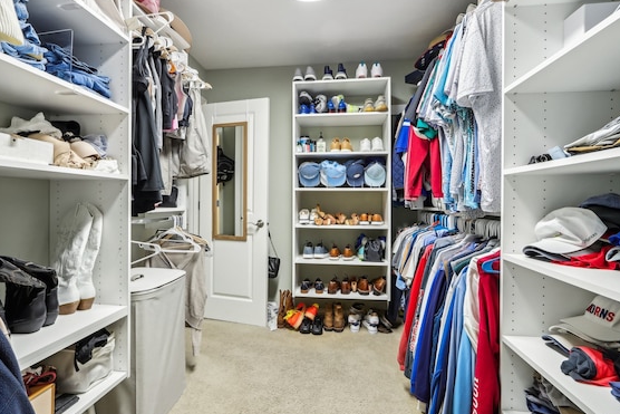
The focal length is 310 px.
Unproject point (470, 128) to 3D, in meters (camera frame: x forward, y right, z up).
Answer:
(1.37, 0.69, 0.34)

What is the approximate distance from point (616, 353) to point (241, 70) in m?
3.22

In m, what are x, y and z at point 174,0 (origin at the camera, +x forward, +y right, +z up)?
(2.00, -0.90, 1.37)

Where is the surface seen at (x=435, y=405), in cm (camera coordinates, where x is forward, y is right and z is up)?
(138, 54, -86)

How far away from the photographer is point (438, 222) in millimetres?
2188

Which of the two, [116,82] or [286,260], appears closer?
[116,82]

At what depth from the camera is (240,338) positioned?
8.11 ft

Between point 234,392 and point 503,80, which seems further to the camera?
point 234,392

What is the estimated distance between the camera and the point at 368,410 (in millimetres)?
1676

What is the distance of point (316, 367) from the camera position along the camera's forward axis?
82.1 inches

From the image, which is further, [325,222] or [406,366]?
[325,222]

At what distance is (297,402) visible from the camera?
172 cm

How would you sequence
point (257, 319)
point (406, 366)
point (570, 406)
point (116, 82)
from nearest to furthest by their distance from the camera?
point (570, 406) < point (116, 82) < point (406, 366) < point (257, 319)

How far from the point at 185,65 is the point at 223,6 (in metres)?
0.55

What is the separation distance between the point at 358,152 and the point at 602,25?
79.5 inches

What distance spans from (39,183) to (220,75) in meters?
2.20

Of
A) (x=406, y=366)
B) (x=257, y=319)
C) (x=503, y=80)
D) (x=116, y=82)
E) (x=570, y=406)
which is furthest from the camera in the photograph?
(x=257, y=319)

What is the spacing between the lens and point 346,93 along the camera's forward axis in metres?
2.98

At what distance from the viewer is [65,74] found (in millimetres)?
1079

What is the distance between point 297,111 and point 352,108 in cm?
50

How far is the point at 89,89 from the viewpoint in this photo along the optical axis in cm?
118

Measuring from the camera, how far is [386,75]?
2966mm

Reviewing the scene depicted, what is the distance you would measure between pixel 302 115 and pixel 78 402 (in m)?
2.35
